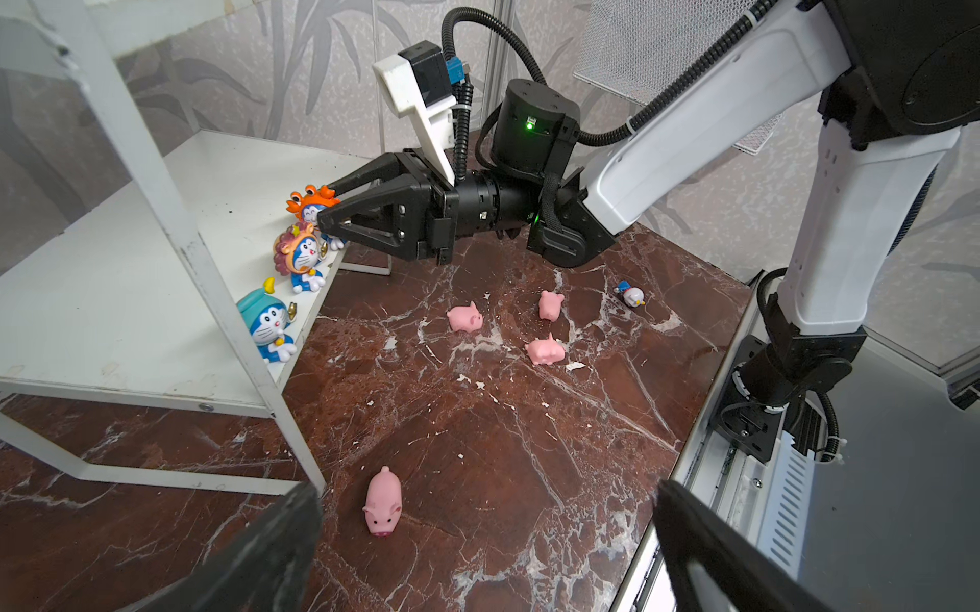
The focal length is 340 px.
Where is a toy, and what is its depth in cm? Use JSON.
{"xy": [383, 506], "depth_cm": 30.1}
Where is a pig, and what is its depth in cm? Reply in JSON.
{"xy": [464, 315], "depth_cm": 45.9}
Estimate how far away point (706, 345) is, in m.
0.527
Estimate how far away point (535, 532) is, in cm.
33.0
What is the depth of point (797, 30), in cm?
21.2
